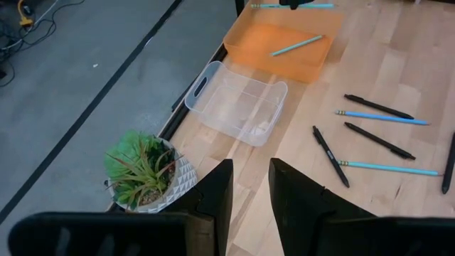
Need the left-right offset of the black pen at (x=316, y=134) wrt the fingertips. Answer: 17.9 cm right
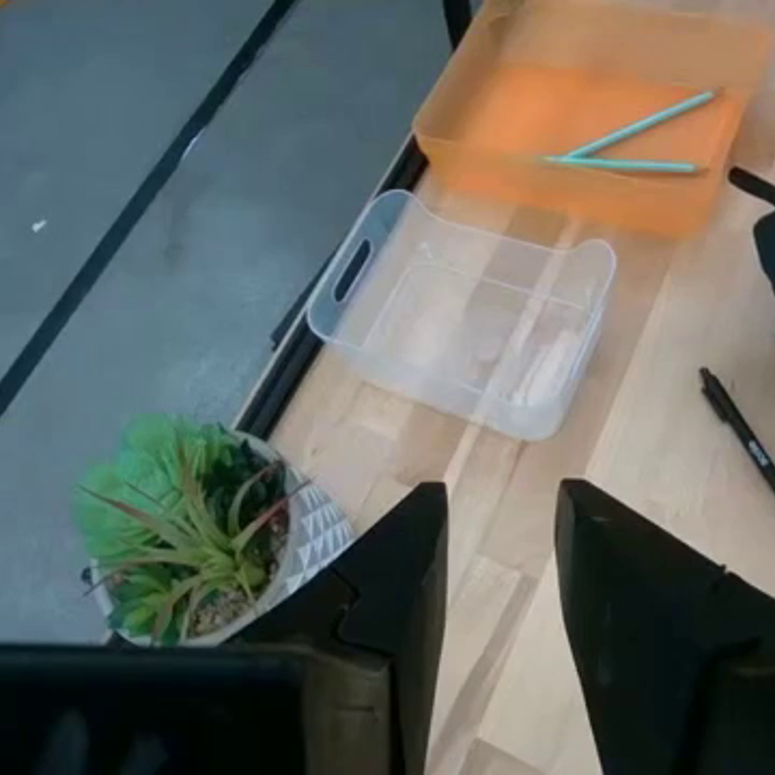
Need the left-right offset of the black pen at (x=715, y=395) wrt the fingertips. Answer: 18.8 cm right
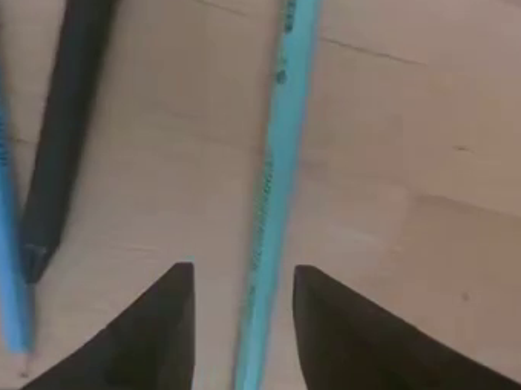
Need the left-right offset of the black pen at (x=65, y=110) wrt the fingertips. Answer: 4.2 cm left
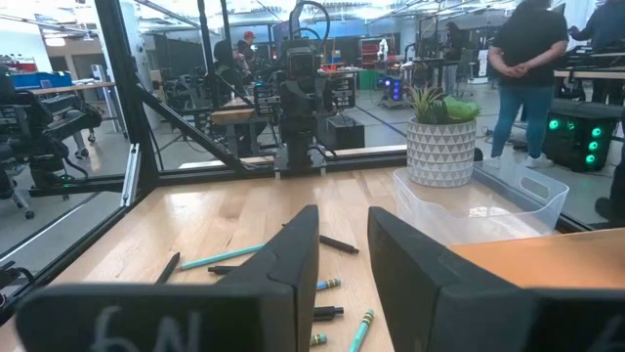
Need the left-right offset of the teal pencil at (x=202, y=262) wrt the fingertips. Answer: 16.1 cm left
